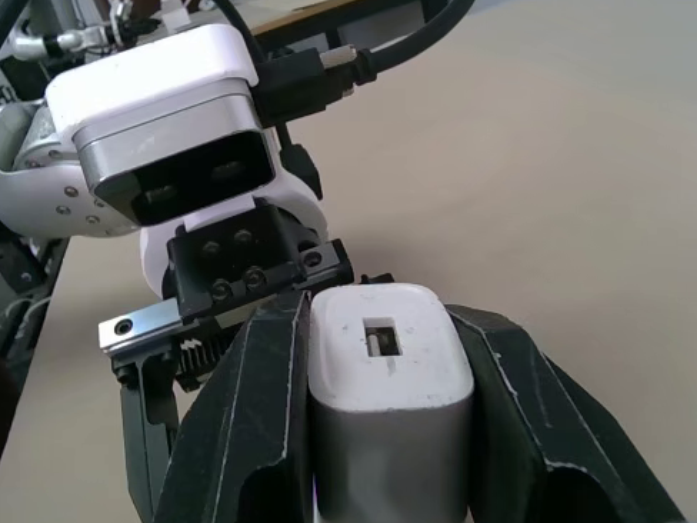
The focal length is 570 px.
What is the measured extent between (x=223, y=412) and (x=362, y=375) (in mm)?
20

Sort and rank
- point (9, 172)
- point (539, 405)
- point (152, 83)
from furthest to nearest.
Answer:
1. point (9, 172)
2. point (152, 83)
3. point (539, 405)

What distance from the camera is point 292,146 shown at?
238mm

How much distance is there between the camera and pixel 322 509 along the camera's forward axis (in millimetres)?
77

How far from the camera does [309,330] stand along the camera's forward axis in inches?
3.34

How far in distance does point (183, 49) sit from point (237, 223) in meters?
0.059

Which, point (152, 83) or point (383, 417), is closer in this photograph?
point (383, 417)

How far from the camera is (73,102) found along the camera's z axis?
0.115 metres

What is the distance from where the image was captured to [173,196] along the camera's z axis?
141 millimetres

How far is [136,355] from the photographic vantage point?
0.508 feet

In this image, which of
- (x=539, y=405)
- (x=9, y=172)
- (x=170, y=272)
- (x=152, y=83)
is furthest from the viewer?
(x=9, y=172)

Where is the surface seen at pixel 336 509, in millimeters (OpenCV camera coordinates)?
(-2, 34, 77)

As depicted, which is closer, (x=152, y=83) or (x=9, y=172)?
(x=152, y=83)

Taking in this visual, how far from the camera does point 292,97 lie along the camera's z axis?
14.6 cm

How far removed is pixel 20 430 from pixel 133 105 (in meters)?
0.192

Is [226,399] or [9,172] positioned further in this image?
[9,172]

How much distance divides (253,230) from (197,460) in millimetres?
108

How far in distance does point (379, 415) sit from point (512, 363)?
0.060 feet

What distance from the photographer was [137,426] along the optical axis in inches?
5.65

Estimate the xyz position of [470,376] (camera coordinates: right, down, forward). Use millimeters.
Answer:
(16, 15, 76)

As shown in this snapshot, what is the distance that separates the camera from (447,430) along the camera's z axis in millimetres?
73

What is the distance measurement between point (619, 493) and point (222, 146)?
0.101 metres

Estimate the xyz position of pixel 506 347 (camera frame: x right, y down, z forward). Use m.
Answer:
(0.021, 0.011, 0.076)
